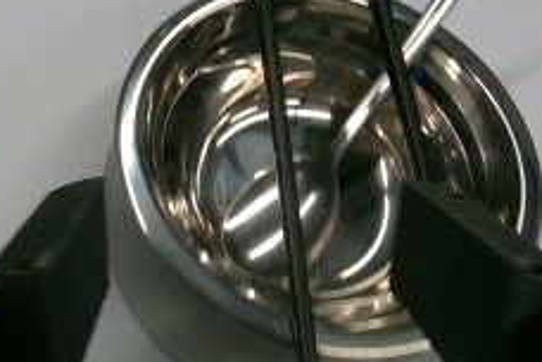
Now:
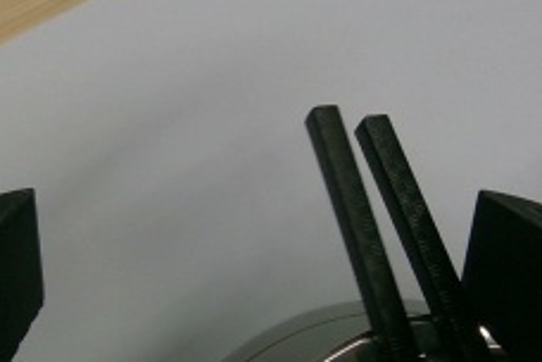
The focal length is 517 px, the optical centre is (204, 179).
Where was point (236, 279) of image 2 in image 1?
hidden
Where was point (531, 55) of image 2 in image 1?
out of view
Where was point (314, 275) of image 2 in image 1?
hidden
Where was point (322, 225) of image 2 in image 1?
hidden
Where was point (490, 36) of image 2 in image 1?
out of view
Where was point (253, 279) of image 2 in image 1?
hidden
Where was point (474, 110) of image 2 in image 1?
out of view
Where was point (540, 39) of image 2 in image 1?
out of view
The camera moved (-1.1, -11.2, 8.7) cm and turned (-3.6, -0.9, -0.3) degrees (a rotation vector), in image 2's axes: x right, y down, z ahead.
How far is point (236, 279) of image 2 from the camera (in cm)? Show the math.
In image 1: hidden, so can't triangulate
Depth ≈ 15.0 cm
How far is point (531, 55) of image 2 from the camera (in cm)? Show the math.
In image 1: out of view, so can't triangulate
Depth ≈ 19.3 cm
